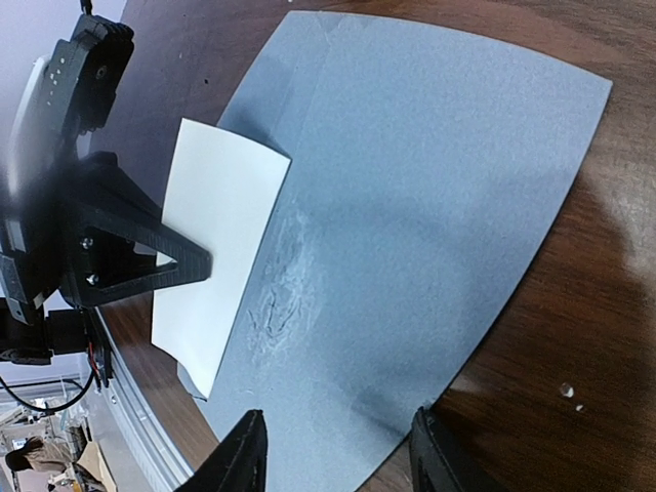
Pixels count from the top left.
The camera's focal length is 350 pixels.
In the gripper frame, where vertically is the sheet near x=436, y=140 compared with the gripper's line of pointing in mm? 77 up
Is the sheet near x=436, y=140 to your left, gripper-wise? no
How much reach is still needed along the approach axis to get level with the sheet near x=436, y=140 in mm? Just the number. 32
